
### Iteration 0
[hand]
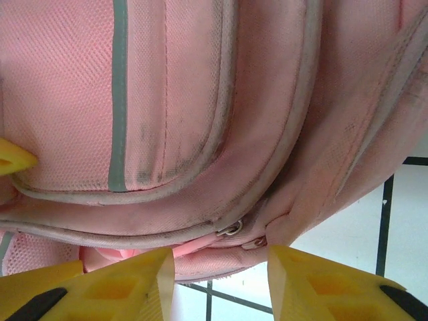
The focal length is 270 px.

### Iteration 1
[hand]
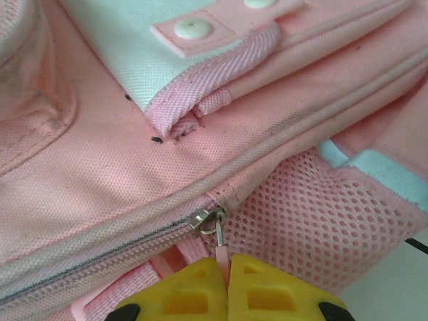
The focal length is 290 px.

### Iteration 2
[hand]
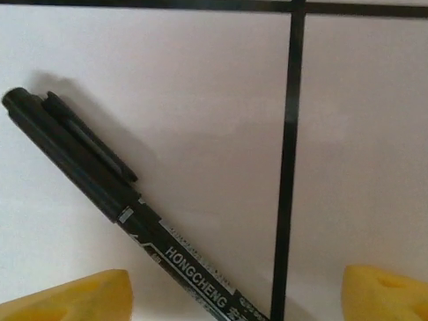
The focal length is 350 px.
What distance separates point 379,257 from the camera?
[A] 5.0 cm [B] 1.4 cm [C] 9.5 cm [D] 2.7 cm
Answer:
[C] 9.5 cm
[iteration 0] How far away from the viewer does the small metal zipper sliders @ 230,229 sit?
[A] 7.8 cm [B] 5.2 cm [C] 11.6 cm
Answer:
[C] 11.6 cm
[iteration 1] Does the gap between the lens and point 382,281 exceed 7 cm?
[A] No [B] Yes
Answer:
[B] Yes
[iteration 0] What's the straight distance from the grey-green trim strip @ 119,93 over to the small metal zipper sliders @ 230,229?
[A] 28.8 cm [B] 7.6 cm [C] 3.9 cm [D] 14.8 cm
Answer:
[B] 7.6 cm
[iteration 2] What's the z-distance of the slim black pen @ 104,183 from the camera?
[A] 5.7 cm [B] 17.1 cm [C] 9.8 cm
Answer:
[C] 9.8 cm
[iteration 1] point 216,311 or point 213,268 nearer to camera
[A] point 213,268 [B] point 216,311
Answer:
[B] point 216,311
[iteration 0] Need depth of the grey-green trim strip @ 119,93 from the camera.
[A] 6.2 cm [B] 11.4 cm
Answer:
[B] 11.4 cm
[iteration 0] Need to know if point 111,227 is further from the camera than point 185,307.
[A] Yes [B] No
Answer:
[B] No
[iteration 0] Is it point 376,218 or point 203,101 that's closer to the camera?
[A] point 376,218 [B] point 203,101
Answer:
[B] point 203,101
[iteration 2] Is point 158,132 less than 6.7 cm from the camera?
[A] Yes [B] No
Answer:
[B] No
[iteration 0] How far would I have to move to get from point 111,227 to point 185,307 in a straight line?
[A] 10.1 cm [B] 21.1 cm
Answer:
[A] 10.1 cm
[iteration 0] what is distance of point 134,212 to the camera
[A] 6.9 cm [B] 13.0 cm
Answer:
[B] 13.0 cm
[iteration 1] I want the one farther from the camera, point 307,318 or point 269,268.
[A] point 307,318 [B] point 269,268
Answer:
[B] point 269,268
